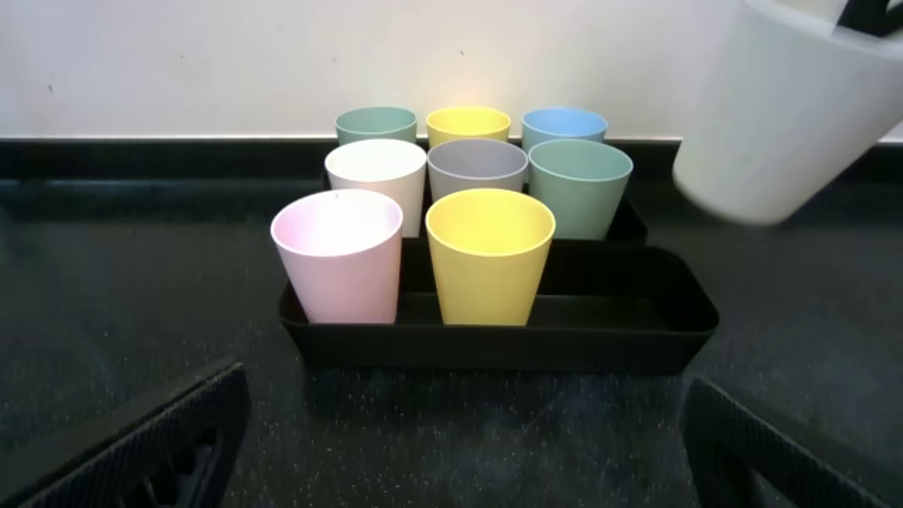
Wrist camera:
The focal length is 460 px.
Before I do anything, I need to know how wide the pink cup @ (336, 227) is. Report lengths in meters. 0.068 meters
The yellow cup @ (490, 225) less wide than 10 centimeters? yes
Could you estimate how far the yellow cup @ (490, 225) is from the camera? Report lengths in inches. 12.1 inches
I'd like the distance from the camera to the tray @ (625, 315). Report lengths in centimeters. 32.7 centimeters
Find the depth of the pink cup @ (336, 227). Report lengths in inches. 12.1 inches
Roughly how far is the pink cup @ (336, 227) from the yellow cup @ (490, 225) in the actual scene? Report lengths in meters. 0.103 meters
